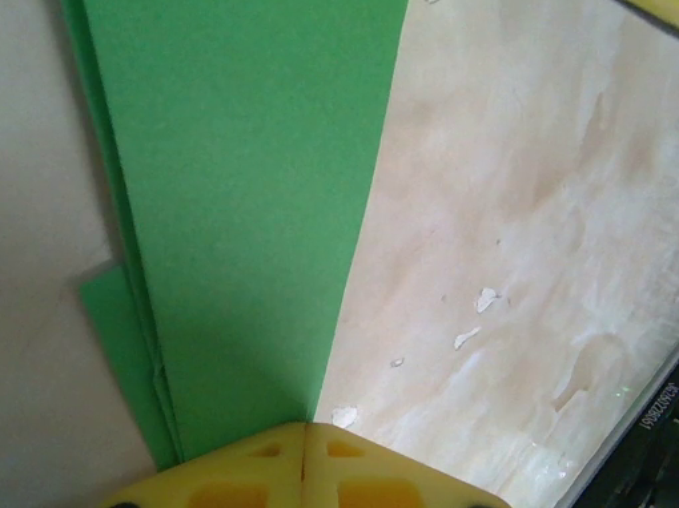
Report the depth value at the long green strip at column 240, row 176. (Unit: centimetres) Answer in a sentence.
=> Along the camera's viewing axis, the long green strip at column 240, row 176 is 6.4 centimetres out.
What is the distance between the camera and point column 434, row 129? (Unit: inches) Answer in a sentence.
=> Point column 434, row 129 has a depth from the camera of 3.7 inches.
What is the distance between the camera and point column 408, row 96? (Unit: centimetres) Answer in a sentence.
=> Looking through the camera, point column 408, row 96 is about 8.6 centimetres away.
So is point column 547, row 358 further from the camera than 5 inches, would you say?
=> Yes
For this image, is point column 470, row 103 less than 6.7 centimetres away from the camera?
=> No
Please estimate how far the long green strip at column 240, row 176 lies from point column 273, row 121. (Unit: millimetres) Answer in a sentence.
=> The long green strip at column 240, row 176 and point column 273, row 121 sit about 8 millimetres from each other.
